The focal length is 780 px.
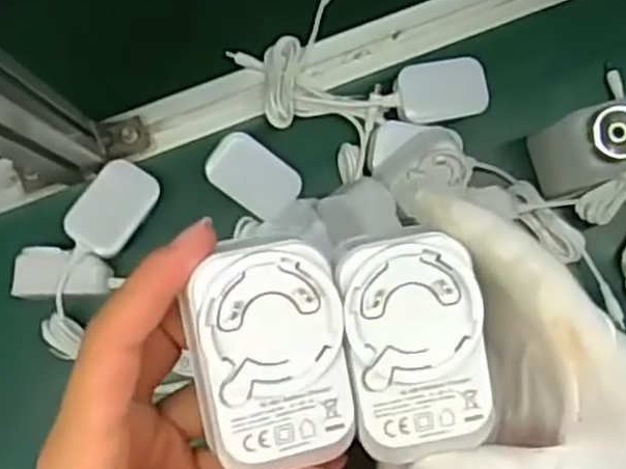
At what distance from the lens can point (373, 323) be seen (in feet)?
0.73

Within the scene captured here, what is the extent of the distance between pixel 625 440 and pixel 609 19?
0.51 meters

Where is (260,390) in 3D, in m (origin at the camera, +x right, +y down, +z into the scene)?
(-0.014, 0.043, 0.216)

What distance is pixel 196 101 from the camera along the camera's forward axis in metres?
0.64

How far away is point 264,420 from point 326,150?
1.403ft

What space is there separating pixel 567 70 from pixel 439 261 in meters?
0.47

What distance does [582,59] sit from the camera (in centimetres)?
63.7

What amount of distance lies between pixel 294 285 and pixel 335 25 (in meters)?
0.47

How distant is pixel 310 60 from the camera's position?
0.65 m

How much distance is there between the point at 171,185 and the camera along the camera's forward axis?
62.8 centimetres

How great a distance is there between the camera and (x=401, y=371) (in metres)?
0.22

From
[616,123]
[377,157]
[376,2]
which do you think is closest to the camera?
[616,123]

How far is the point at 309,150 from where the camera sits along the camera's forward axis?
63.0cm

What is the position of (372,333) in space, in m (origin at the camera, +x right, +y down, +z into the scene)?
(0.017, 0.028, 0.222)

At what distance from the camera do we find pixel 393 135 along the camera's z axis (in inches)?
23.53

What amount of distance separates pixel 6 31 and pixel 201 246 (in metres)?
0.51

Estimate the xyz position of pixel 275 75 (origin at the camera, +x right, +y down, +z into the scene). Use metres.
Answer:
(-0.029, -0.124, 0.614)

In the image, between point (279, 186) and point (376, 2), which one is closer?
point (279, 186)

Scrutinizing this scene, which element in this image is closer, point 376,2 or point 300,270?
point 300,270

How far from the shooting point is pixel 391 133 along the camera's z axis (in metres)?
0.60

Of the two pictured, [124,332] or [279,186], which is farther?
[279,186]

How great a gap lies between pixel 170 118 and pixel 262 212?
11.3cm

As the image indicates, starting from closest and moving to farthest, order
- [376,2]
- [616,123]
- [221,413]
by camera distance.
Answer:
[221,413] → [616,123] → [376,2]
